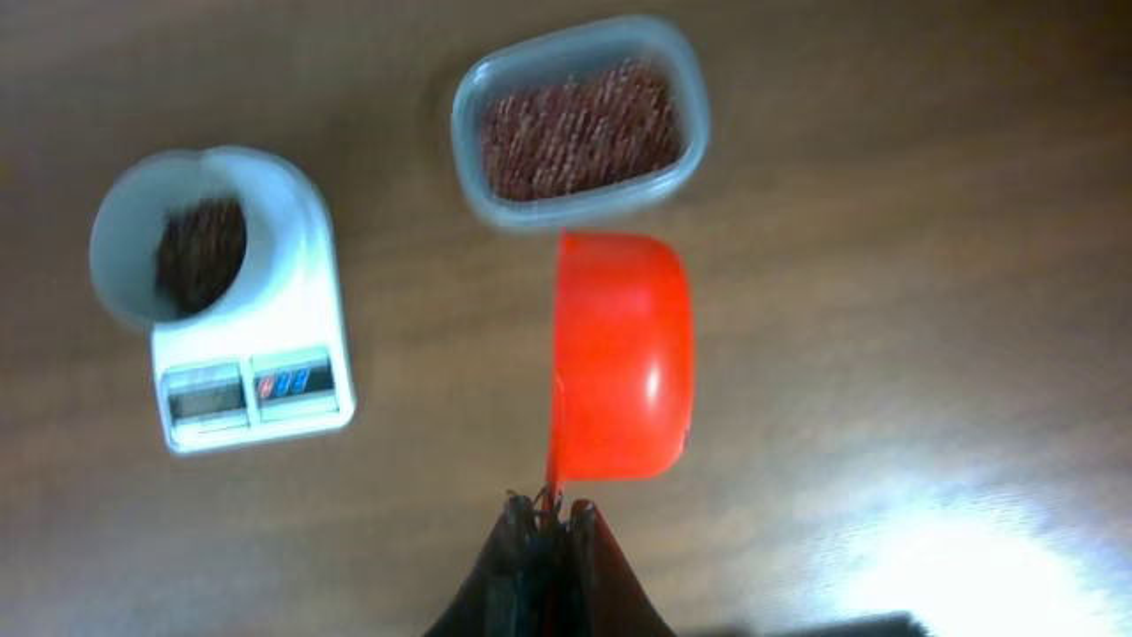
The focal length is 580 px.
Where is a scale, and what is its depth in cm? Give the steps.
Position in the image: (253, 386)
Endpoints: (196, 153), (240, 442)
Apparent span = √((240 − 196)² + (442 − 153)²) = 292 px
Physical span ≈ 21.8 cm
Distance from the camera = focal length × physical span / apparent span = 580 × 21.8 / 292 = 43.3 cm
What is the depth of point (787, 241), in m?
0.423
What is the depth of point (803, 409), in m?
0.409
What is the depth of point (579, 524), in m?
0.081
